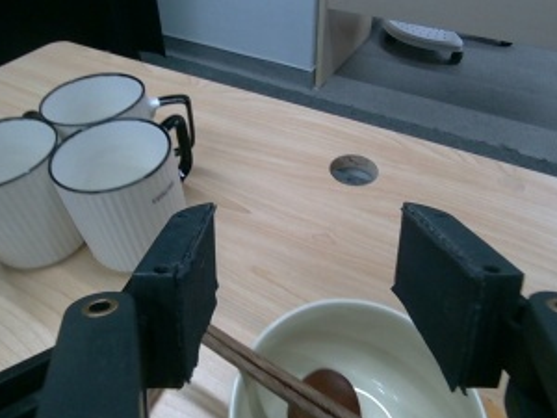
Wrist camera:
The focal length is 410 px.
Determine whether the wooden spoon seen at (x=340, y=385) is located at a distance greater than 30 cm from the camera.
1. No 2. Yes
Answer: 1.
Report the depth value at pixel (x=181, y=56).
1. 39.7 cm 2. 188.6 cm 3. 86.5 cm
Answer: 2.
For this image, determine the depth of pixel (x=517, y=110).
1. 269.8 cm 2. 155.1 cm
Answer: 2.
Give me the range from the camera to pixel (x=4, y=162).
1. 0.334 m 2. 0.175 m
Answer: 1.
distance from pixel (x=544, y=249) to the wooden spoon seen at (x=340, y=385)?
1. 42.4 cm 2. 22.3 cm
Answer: 2.
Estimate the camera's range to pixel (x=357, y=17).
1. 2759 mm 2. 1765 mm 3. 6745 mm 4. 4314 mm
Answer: 2.
